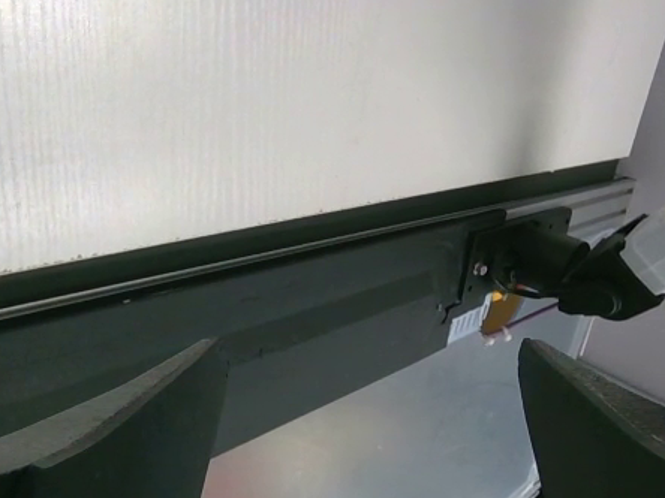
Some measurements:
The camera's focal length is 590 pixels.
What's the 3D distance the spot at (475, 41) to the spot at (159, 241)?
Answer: Around 0.270 metres
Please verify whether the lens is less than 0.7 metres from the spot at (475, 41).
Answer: Yes
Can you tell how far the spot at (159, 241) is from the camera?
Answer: Around 0.305 metres
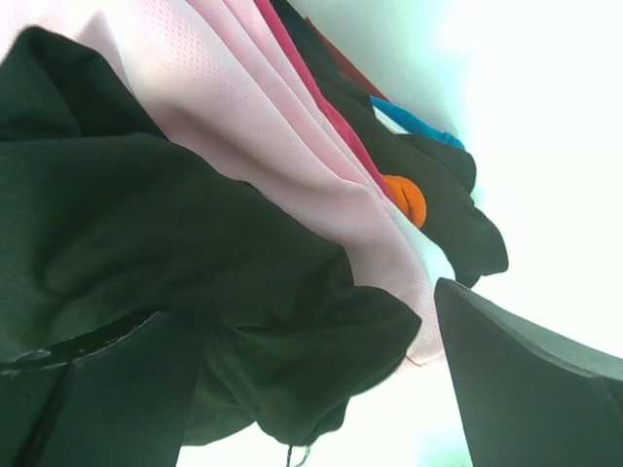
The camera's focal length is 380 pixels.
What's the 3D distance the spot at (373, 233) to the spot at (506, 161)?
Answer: Around 0.146 metres
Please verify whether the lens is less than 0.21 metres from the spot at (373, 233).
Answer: Yes
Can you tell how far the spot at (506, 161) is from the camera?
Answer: Around 0.240 metres
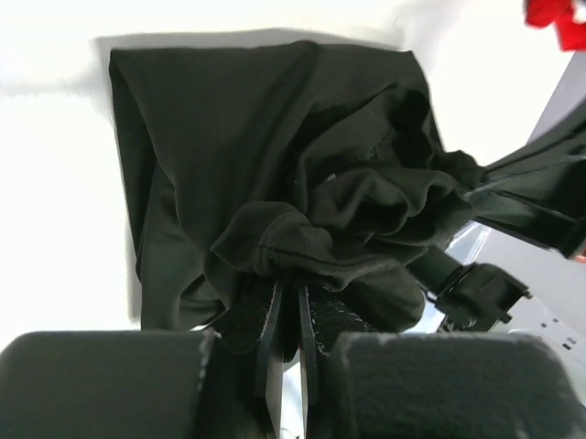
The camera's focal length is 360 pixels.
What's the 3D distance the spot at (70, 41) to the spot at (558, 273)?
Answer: Around 0.832 metres
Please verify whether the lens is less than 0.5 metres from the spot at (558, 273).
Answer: No
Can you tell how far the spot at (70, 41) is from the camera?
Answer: Around 0.147 metres
